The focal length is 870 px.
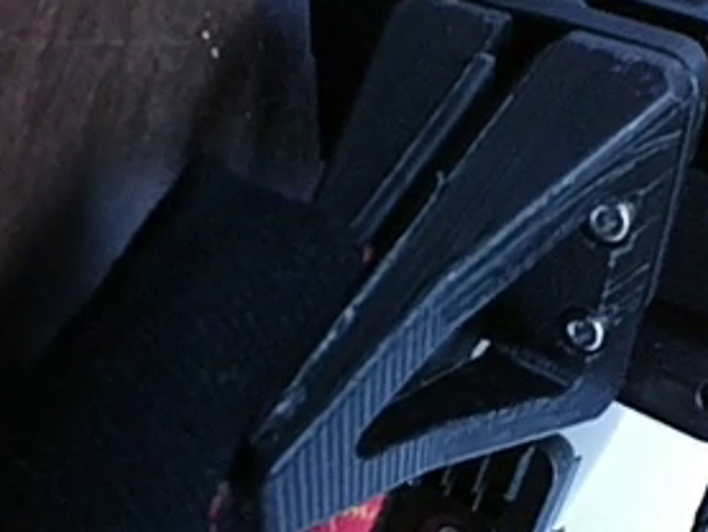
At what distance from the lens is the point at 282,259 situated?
0.320 ft

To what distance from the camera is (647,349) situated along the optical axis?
0.474ft

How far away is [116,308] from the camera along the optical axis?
3.65 inches

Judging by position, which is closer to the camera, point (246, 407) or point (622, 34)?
point (246, 407)

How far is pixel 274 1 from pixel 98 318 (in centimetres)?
9.1

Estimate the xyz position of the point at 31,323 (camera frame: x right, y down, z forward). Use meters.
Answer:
(-0.040, 0.007, 0.103)

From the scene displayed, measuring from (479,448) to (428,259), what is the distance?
0.124ft

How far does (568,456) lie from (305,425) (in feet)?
0.348

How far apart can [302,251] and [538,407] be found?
0.053m

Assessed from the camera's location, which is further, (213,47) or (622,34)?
(213,47)

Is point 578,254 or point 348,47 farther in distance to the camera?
point 348,47

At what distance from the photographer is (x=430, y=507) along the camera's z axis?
0.191 m

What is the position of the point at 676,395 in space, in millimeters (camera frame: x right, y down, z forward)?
(57, 23, 146)

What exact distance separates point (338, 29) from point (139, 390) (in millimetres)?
85

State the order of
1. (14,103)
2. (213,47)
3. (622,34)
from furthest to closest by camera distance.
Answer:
(213,47), (622,34), (14,103)

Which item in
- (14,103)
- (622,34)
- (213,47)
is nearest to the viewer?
(14,103)

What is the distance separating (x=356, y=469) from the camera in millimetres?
105

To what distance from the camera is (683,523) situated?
0.596 m

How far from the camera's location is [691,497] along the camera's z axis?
599mm

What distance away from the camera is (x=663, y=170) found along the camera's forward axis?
0.381 ft

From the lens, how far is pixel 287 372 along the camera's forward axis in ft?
0.313

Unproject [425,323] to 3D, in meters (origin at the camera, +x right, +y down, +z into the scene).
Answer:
(0.008, 0.007, 0.102)
